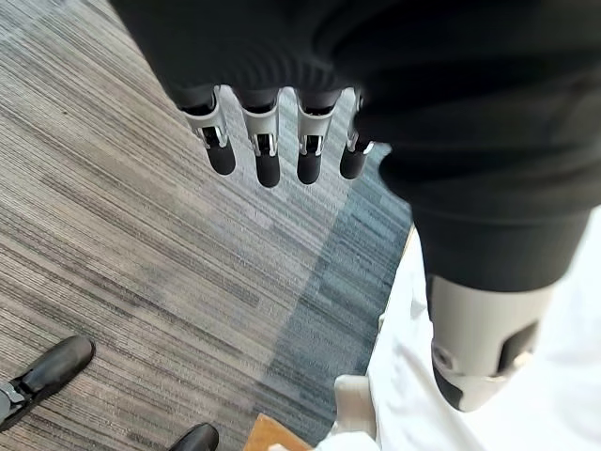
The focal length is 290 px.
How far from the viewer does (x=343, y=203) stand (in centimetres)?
84.1

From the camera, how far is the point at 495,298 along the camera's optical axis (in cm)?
6.6

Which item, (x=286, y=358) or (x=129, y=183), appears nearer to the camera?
(x=129, y=183)

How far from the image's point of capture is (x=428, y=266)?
0.07 meters

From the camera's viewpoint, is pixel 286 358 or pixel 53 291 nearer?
pixel 53 291

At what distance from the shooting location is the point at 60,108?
0.59 meters

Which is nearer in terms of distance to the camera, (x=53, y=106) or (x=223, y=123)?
(x=223, y=123)

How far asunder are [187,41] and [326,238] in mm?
738

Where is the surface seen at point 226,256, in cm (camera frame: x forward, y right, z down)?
(67.5, -18.4, 3.4)

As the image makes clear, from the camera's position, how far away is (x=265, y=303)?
691 millimetres

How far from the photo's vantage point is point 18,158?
54.8 cm

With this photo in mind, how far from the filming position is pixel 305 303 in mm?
734

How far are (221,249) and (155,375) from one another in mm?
279

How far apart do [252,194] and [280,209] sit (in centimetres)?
8.0

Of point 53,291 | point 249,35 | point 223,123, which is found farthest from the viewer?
point 53,291

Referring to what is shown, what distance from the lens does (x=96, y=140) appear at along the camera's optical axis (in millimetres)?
610

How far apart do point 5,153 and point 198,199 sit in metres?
0.35

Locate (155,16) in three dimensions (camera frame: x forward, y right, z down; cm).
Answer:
(5.8, -3.0, -4.5)

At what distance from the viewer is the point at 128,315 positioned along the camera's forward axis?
573mm

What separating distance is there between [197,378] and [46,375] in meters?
0.24

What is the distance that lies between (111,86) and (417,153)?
2.626ft

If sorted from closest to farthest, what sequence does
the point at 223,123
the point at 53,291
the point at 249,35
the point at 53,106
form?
the point at 249,35, the point at 223,123, the point at 53,291, the point at 53,106

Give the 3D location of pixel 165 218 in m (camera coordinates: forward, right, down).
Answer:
(0.637, -0.305, -0.052)
